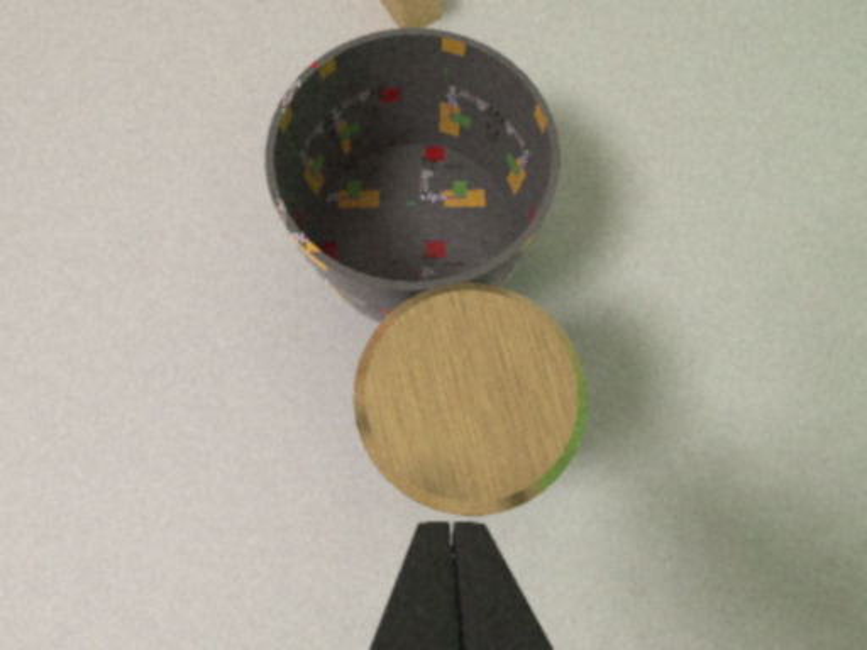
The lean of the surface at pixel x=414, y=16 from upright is 1°.
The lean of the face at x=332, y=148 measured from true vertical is 6°.
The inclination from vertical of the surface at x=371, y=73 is 3°.
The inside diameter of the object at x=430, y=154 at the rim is 11 cm.
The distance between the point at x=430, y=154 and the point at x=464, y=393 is 18 cm.
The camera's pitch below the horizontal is 74°.
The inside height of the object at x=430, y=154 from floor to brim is 7 cm.
